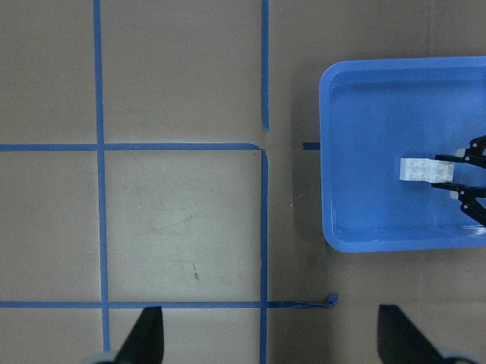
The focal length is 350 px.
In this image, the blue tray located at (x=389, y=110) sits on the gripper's right.
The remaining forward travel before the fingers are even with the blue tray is 37.2 cm.
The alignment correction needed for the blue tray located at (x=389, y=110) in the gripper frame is 19.5 cm to the right and 12.3 cm up.
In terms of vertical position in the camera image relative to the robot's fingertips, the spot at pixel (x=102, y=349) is further down.
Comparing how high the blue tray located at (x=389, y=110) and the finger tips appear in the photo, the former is higher.
